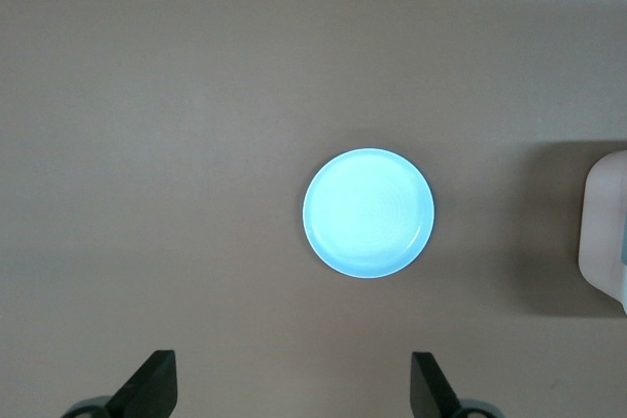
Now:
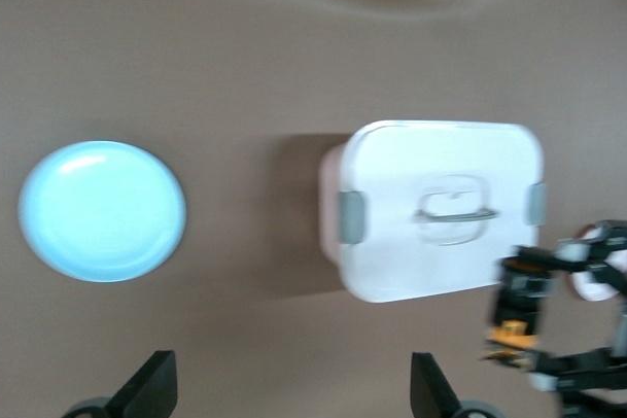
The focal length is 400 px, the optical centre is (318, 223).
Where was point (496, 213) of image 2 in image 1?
out of view
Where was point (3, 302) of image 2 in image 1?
[280, 284]
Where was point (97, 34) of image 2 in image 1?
[373, 52]
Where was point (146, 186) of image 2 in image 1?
[403, 192]
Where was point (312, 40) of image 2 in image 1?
[589, 35]
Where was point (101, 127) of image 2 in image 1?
[368, 136]
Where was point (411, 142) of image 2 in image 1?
out of view
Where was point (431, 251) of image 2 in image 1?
out of view
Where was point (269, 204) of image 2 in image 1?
[521, 215]
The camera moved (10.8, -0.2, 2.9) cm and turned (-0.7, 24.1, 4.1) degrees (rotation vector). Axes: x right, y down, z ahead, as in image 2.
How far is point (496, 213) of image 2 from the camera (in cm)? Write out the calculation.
Match in image 1: out of view, so can't triangulate
Depth ≈ 58.2 cm
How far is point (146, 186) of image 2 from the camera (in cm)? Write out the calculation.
Match in image 1: (403, 192)
Lens distortion: small
Without the rotation = (403, 192) rotated by (0.7, -24.1, -4.1) degrees = (230, 187)
Parallax in x = 230 - 146 = 84 px
Pixels from centre = 230 - 318 = -88 px
Depth = (focal length * move right - pixels from centre * move ahead) / parallax = (400 * 10.8 - (-88) * 2.9) / 84 = (4320 - (-255.2)) / 84 = 4575.2 / 84 = 54.5 cm
